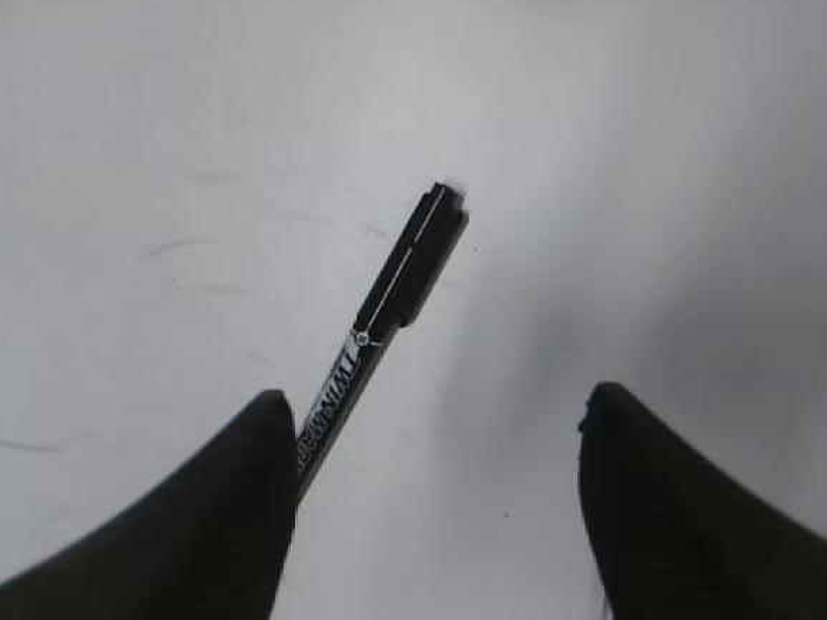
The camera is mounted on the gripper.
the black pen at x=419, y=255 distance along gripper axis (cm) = 6.3
